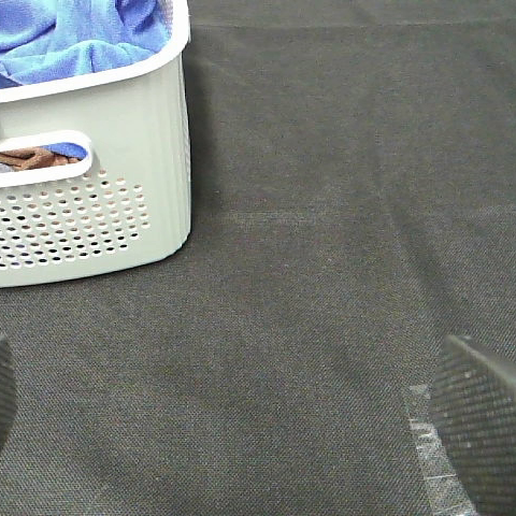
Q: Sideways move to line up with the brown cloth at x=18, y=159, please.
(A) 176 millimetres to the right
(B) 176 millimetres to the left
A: (B) 176 millimetres to the left
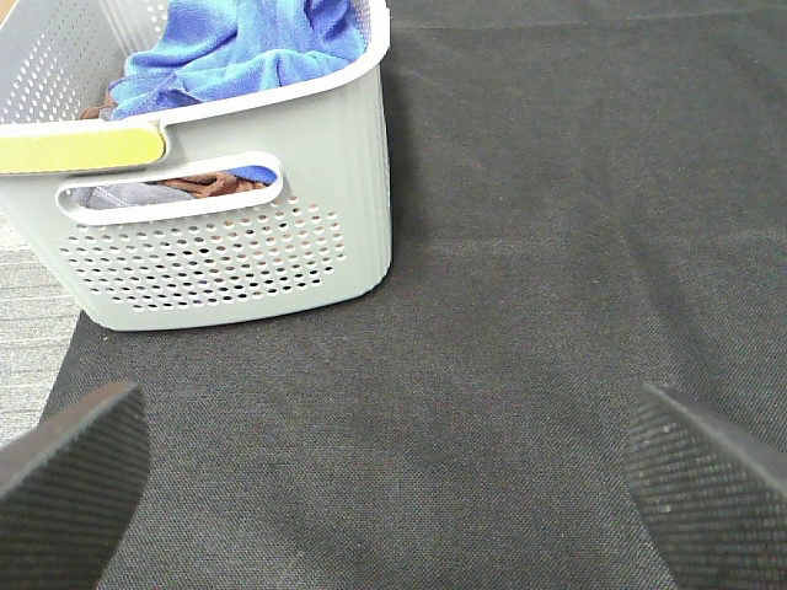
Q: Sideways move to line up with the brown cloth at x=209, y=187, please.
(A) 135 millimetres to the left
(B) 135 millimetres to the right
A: (A) 135 millimetres to the left
